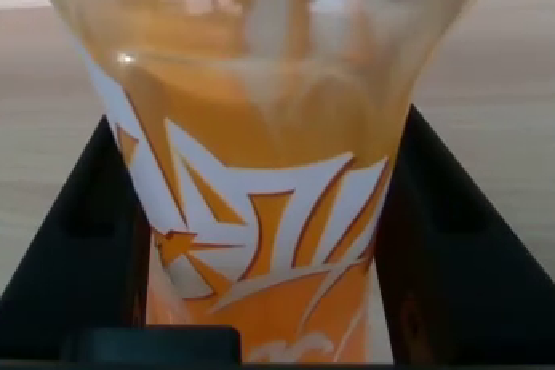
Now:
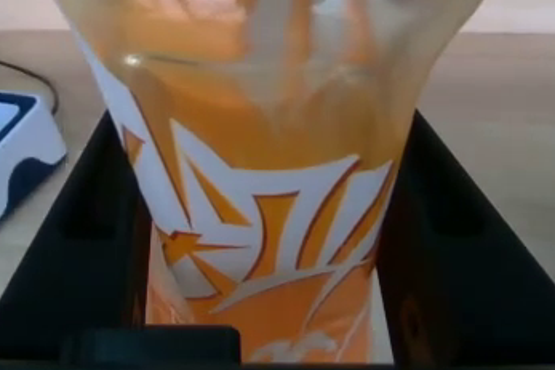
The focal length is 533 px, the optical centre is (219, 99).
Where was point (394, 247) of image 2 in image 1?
on the gripper
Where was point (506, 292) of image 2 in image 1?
on the gripper
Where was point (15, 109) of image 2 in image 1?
out of view
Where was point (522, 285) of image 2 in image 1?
on the gripper
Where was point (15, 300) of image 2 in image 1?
on the gripper
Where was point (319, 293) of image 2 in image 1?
on the gripper
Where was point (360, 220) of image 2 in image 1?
on the gripper
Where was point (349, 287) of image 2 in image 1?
on the gripper
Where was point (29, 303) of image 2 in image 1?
on the gripper
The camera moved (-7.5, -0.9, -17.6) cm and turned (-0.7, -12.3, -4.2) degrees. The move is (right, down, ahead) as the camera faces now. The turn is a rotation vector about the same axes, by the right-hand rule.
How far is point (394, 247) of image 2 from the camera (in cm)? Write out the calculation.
In image 1: it moves with the camera, so can't triangulate
Depth ≈ 9.0 cm
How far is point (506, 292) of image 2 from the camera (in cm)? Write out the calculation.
In image 1: it moves with the camera, so can't triangulate
Depth ≈ 6.9 cm
